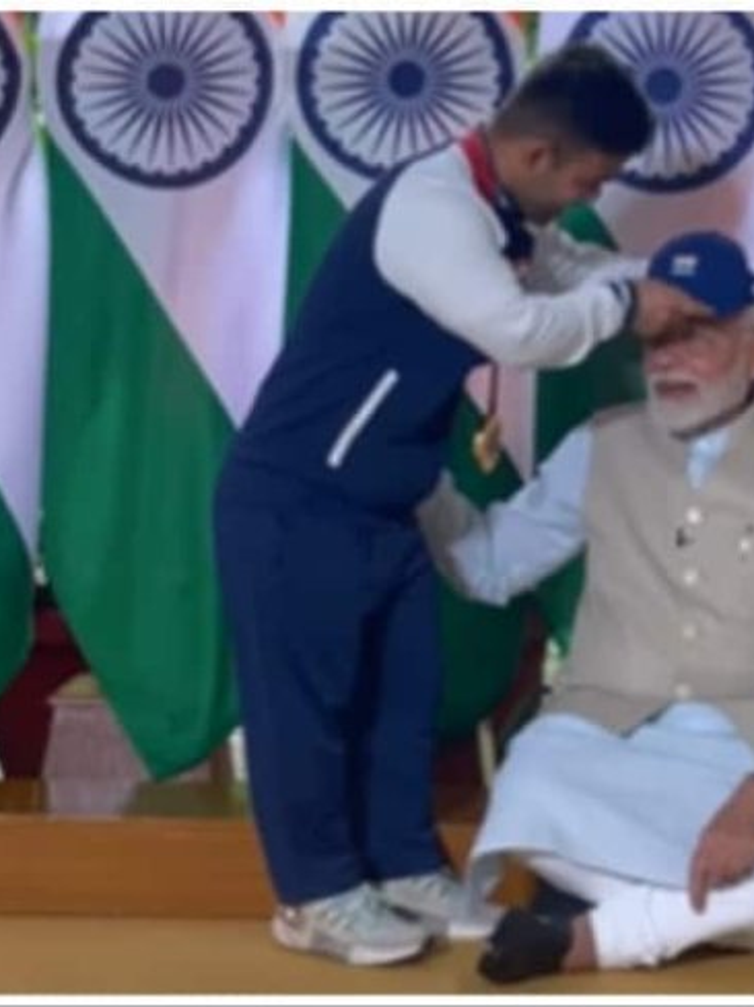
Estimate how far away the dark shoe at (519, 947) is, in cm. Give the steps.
Edge pixels: (484, 948), (571, 948)
Real span across the line of sight ≈ 9.5 cm
Span in pixels = 571 − 484 = 87 px
Focal length ≈ 2810 px
Depth = focal length × real span ÷ span in pixels = 2810 × 9.5 ÷ 87 = 306.8 cm
